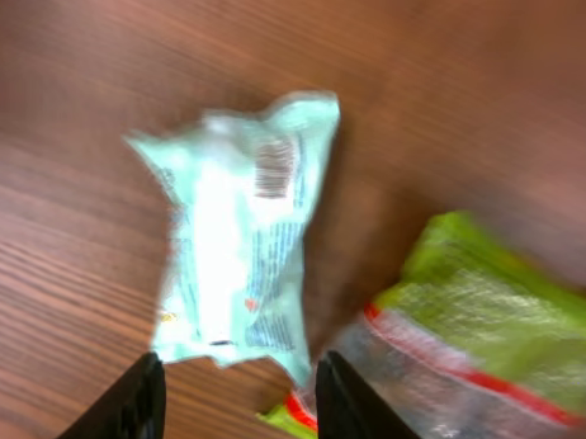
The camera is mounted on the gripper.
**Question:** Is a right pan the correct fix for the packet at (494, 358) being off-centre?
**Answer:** yes

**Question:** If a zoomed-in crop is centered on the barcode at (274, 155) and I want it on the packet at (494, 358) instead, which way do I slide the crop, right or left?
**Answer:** right

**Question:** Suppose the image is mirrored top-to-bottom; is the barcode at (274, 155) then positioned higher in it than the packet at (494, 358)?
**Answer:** no

